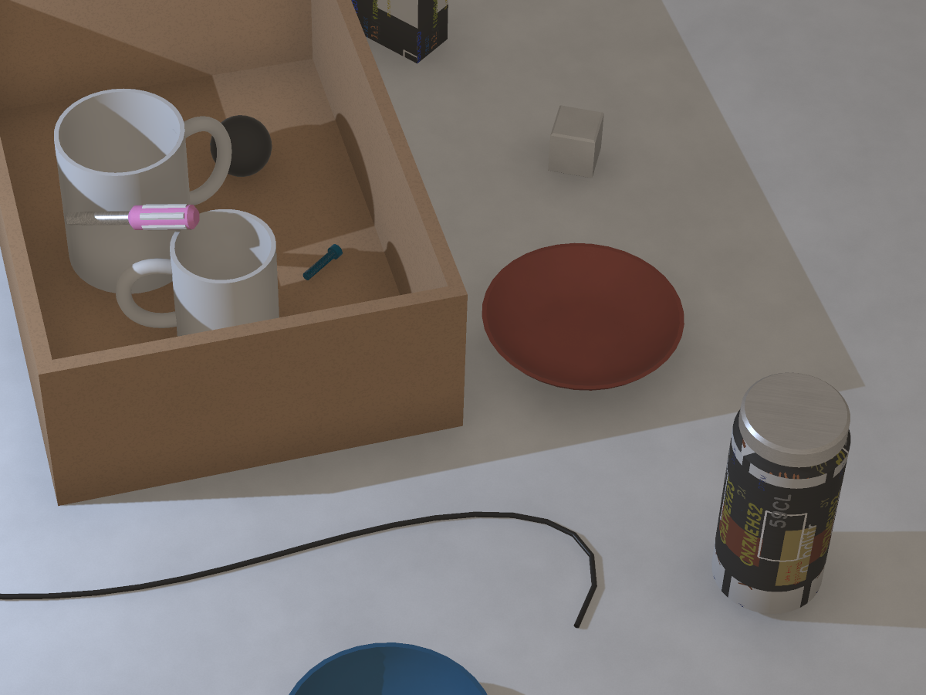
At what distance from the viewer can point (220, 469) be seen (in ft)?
5.105

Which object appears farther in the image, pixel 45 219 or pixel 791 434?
pixel 45 219

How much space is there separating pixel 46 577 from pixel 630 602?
352 millimetres

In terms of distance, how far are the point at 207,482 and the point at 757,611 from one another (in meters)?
0.349

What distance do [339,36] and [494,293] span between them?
216mm

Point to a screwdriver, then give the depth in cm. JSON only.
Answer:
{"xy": [142, 217], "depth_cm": 157.6}

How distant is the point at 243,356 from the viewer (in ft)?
4.882

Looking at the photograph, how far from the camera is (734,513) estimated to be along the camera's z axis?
1444 millimetres

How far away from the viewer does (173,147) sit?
1653mm

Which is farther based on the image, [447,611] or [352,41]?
[352,41]

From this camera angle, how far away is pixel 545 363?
1625mm

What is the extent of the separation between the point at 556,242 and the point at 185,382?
330 millimetres

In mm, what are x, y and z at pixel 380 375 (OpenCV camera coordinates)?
(-51, 17, 1535)

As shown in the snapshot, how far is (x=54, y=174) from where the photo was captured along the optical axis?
1.738 meters

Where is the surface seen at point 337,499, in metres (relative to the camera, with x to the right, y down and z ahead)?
(-0.078, 0.094, 1.548)

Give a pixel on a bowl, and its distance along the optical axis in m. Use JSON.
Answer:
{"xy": [582, 316], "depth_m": 1.655}

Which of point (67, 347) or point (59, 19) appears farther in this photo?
point (59, 19)

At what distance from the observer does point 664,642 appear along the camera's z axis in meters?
1.479

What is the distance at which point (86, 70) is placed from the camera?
70.01 inches
